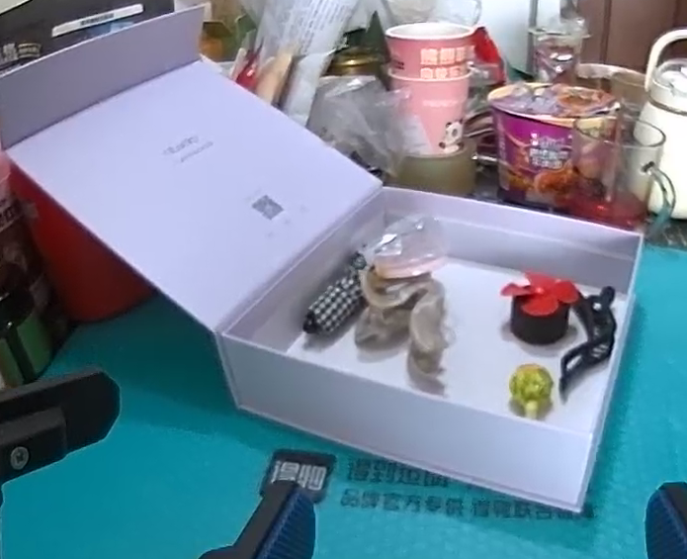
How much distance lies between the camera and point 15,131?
0.394 metres

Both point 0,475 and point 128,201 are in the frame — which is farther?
point 128,201

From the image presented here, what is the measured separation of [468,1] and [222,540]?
782 millimetres

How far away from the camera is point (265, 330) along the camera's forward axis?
400 millimetres

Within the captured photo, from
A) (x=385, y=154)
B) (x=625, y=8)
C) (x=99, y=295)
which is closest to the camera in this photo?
(x=99, y=295)

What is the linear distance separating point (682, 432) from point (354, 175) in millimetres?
323

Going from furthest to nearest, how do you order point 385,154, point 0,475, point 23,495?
point 385,154, point 23,495, point 0,475

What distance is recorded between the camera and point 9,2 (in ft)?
1.775

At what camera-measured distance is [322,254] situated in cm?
44.8

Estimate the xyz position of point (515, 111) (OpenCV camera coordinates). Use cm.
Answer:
(16.4, -16.9, 57.1)

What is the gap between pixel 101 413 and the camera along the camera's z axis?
14.1cm

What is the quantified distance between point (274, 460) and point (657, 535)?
0.271 m

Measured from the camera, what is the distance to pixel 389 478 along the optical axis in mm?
325

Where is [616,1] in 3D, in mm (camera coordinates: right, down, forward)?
(1649, -1841, 3347)

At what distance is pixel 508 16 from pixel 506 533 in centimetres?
99.4

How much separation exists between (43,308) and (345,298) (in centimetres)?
26.7

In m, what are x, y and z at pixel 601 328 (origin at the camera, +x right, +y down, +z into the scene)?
(0.175, 0.033, 0.387)

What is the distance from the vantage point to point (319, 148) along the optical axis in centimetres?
51.0

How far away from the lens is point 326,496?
1.043 feet

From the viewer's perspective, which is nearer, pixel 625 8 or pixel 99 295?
pixel 99 295

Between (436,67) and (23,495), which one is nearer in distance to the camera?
(23,495)

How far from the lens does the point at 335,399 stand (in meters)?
0.334

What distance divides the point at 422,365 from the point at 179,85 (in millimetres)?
326
